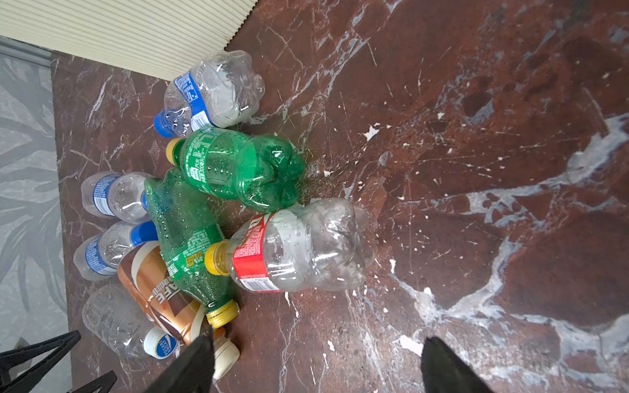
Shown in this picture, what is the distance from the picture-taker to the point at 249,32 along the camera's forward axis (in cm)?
29.1

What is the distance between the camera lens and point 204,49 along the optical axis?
0.293 meters

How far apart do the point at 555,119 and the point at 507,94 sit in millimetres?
30

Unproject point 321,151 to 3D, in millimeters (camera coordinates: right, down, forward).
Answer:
(6, -38, 246)

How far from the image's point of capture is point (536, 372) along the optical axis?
0.550 feet

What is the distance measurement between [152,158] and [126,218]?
0.308 feet

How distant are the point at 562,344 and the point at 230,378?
30.3cm

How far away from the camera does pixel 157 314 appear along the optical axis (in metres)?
0.289

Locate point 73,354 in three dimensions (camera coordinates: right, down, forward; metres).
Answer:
(-0.488, 0.299, 0.555)

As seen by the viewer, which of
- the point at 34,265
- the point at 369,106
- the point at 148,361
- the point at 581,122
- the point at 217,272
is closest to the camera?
the point at 581,122

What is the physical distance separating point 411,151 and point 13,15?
0.303 metres

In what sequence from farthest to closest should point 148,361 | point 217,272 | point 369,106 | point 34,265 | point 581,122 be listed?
point 34,265, point 148,361, point 217,272, point 369,106, point 581,122

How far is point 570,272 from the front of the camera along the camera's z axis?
159mm

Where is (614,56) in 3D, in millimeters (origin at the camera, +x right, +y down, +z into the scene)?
(164, -72, 149)

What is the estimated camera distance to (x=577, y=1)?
15.6cm

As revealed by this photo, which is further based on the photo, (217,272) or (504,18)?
(217,272)

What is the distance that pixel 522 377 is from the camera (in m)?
0.172

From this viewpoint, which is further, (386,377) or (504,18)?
(386,377)

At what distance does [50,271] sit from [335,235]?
29.89 inches

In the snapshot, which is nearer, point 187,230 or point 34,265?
point 187,230

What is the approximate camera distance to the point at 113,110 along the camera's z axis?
457mm

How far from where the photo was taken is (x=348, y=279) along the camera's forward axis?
187 mm

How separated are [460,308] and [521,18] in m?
0.180
